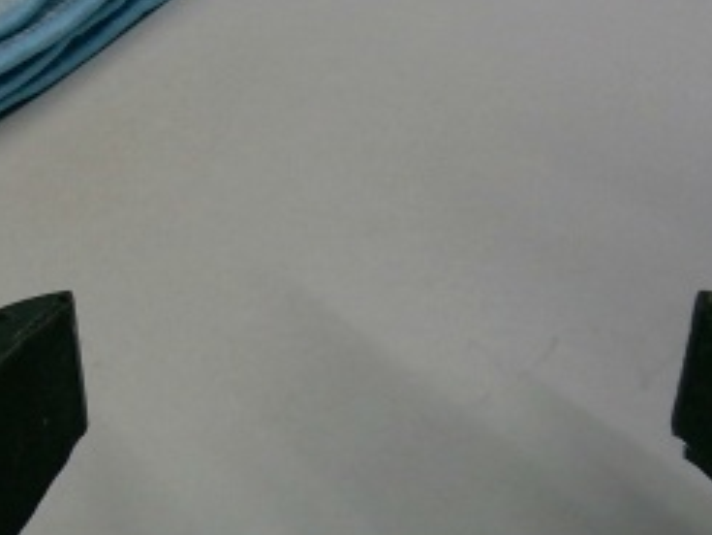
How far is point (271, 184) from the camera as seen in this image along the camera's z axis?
0.580ft

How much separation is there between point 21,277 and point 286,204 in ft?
0.256

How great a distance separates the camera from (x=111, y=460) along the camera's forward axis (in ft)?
0.450

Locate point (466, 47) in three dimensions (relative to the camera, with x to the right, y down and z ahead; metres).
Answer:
(0.033, -0.067, 0.195)

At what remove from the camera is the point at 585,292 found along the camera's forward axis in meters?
0.142

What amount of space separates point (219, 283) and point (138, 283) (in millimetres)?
23

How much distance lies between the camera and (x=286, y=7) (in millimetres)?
225

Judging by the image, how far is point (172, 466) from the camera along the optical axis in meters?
0.134

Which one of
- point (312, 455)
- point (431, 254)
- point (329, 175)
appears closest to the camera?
point (312, 455)

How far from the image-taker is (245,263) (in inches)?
6.40

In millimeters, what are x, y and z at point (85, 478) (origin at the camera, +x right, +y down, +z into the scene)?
(-60, 47, 136)

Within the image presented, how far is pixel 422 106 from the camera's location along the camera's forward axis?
18.4 centimetres

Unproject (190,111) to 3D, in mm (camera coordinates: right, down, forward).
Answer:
(-54, -50, 201)

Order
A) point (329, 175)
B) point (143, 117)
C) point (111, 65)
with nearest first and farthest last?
point (329, 175) < point (143, 117) < point (111, 65)

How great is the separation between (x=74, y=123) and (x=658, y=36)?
184mm

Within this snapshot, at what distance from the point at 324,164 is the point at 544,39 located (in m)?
0.077

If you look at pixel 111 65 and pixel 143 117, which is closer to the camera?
pixel 143 117

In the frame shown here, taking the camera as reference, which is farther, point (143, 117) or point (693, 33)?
point (143, 117)

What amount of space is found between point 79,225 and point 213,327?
2.37 inches

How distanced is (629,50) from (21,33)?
19.5 centimetres

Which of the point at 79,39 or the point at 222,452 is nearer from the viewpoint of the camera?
the point at 222,452

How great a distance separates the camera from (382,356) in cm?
14.2

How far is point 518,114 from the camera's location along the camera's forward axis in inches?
6.94
